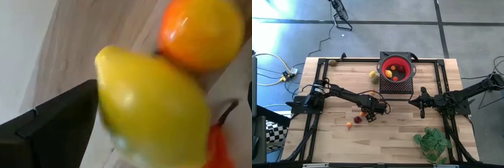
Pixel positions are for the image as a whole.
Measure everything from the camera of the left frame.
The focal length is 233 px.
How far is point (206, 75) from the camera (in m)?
0.116
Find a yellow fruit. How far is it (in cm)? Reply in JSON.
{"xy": [151, 110], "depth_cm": 8.5}
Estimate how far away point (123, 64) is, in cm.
9.3
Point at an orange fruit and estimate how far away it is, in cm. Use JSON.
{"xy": [200, 29], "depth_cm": 8.4}
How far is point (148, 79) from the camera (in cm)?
8.8
